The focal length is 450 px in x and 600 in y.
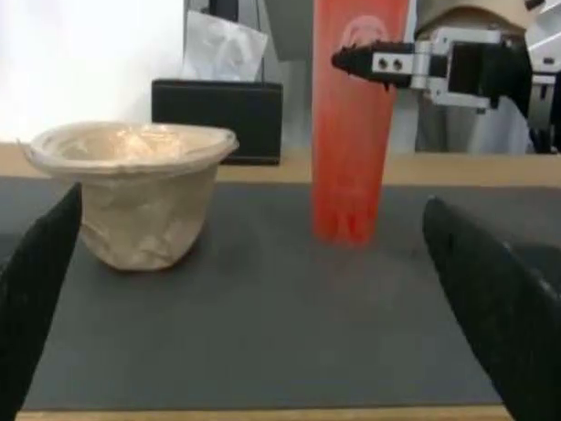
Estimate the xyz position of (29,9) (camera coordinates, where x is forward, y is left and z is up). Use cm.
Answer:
(73.7, 45.0, 27.2)

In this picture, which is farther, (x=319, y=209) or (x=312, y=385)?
(x=319, y=209)

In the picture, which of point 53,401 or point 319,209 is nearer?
point 53,401

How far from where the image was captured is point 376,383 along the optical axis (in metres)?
0.23

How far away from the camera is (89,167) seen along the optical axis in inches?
9.43

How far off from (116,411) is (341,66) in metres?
0.24

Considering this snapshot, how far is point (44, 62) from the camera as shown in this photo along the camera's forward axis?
755 millimetres

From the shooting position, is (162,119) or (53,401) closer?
(53,401)

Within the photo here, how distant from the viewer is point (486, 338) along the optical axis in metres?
0.11

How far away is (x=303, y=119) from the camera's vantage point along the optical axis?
2.80 metres

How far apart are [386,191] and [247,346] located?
1.226ft

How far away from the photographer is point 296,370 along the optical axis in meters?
0.23

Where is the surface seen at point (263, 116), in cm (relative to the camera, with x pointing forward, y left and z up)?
(67.7, 2.8, 10.7)

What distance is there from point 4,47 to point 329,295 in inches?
28.99

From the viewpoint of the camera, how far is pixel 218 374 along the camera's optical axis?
0.22 metres

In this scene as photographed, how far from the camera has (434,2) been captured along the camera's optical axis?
1223mm

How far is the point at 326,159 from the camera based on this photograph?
0.38 meters

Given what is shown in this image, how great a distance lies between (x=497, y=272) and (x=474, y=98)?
0.23 m

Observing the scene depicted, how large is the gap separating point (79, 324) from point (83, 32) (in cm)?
63.7

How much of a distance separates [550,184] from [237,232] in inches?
19.55

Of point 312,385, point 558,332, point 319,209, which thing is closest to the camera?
point 558,332

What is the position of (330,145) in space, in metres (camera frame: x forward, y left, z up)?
(0.376, -0.039, 0.040)

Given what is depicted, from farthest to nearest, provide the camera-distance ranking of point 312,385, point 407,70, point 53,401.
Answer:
point 407,70, point 312,385, point 53,401
